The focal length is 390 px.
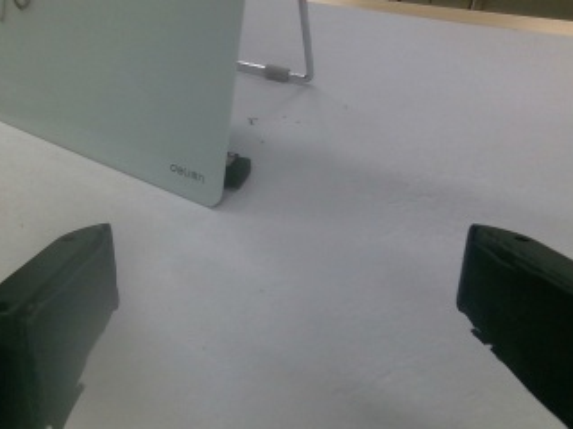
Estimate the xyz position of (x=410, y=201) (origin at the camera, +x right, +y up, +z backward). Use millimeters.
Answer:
(61, 7, -198)

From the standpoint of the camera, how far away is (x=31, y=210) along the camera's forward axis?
0.634ft

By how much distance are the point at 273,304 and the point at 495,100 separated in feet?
0.698

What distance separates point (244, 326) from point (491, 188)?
0.143 m

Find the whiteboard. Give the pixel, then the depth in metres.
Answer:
[115,88], 0.197 metres

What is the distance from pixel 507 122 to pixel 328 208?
13.7 centimetres

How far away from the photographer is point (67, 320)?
6.7 centimetres

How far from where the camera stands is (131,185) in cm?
20.7

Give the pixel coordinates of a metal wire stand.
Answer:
(307, 50)

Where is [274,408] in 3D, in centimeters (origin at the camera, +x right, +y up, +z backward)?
(-0.4, -6.4, -12.8)

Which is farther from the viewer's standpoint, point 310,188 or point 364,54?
point 364,54

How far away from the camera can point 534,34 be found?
13.84 inches

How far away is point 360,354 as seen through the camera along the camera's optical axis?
0.141 metres

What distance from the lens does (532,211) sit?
192 mm

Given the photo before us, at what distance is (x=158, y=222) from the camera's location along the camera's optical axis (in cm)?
18.7

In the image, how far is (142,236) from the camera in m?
0.181

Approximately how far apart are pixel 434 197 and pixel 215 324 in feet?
0.405

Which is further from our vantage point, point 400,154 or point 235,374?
point 400,154

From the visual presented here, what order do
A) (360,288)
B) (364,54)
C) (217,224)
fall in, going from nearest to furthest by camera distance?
(360,288) → (217,224) → (364,54)
